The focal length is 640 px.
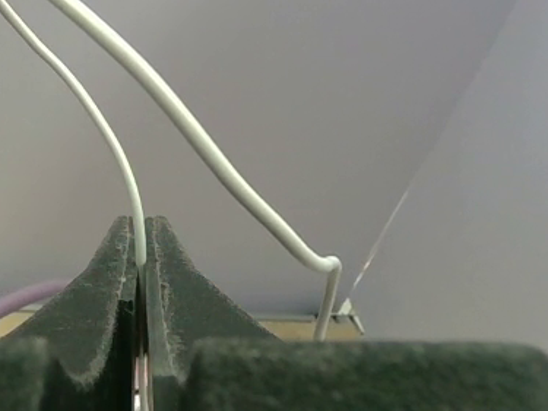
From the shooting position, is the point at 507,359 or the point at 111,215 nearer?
the point at 507,359

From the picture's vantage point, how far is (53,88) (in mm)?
657

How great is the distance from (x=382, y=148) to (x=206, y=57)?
11.31 inches

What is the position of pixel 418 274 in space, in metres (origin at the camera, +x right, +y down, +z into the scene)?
(0.185, 0.089, 0.904)

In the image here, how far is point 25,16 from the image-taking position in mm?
601

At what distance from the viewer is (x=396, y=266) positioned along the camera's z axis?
94.5 cm

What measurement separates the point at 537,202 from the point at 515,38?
19.5 cm

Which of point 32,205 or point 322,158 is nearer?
point 32,205

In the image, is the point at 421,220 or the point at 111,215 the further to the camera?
the point at 421,220

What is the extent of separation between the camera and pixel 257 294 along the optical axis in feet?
3.143

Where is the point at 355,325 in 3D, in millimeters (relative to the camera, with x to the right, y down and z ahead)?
(114, 177, 1000)

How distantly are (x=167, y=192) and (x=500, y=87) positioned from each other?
0.418m

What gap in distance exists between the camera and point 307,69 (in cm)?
76.1

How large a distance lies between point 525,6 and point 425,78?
5.17 inches

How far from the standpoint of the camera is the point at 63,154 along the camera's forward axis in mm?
710

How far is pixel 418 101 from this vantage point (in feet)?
2.787

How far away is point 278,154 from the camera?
822 mm

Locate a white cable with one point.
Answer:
(105, 37)
